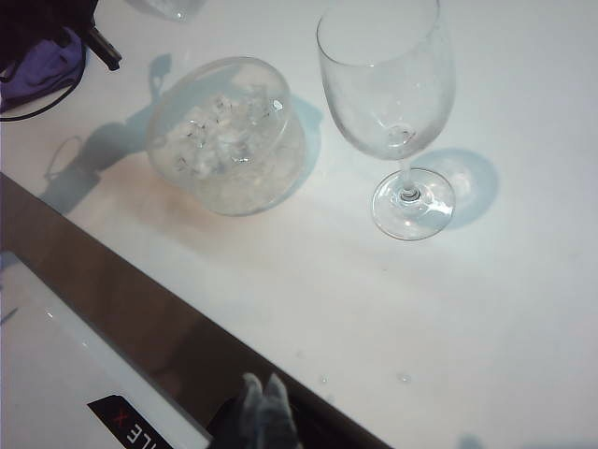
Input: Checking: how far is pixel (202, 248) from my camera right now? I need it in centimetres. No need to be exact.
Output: 44 centimetres
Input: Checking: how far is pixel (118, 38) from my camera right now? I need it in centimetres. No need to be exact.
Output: 67 centimetres
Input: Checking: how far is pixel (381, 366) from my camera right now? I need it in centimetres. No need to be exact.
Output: 34 centimetres
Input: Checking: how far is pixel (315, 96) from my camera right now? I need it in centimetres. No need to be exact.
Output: 48 centimetres
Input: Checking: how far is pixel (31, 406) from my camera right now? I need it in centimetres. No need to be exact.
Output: 42 centimetres
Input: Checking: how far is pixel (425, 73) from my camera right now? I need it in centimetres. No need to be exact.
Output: 23 centimetres
